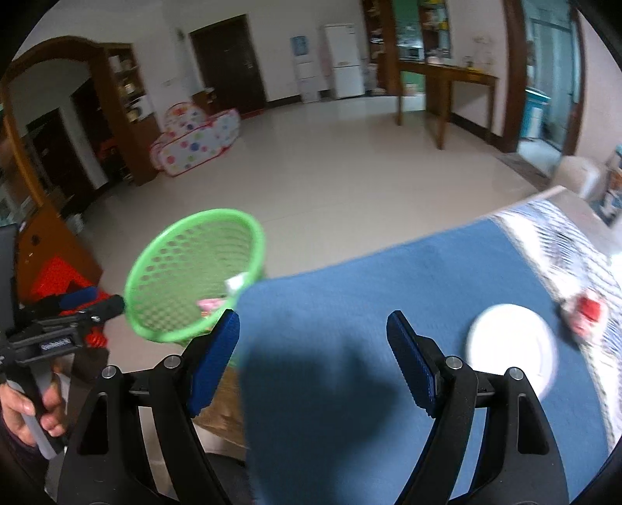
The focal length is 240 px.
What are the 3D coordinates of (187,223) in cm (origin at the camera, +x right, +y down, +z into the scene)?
(-24.6, -5.4, 41.8)

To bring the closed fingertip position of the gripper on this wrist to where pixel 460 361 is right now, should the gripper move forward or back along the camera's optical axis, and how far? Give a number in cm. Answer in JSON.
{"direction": "back", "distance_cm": 6.1}

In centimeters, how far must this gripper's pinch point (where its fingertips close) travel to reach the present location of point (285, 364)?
8.4

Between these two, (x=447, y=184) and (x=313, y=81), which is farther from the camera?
(x=313, y=81)

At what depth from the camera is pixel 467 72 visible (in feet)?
4.17

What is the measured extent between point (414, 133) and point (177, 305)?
8.202 feet

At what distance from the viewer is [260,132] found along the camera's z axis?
2757 millimetres

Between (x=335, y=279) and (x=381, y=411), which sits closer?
(x=381, y=411)

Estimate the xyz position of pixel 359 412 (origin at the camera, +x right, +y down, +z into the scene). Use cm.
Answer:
(3.4, 12.1, 14.8)

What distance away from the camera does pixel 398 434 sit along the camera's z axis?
0.13 metres

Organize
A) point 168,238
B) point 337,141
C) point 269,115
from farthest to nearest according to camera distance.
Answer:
point 269,115 > point 337,141 > point 168,238

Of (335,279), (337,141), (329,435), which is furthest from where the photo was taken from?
(337,141)

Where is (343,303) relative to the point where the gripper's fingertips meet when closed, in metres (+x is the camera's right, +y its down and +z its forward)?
(0.027, 0.011, 0.087)

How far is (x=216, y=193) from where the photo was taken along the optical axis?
1811 millimetres

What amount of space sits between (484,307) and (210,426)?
511 millimetres

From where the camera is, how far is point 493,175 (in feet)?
4.75

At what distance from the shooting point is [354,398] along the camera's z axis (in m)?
0.16

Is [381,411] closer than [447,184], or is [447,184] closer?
[381,411]

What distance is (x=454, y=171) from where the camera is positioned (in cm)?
152.5

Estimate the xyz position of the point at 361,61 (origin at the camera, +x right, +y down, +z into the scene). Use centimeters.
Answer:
(85.1, -335.7, 319.3)

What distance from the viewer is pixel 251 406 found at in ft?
0.53

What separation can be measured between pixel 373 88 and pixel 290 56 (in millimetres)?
1603

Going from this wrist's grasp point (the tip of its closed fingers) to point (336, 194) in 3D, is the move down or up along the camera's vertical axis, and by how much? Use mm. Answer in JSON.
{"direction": "up", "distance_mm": 400}

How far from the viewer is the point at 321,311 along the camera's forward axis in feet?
0.70

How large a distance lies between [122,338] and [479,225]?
1567mm

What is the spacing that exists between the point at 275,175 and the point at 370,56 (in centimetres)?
351.3

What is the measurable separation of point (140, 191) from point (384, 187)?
2.74 meters
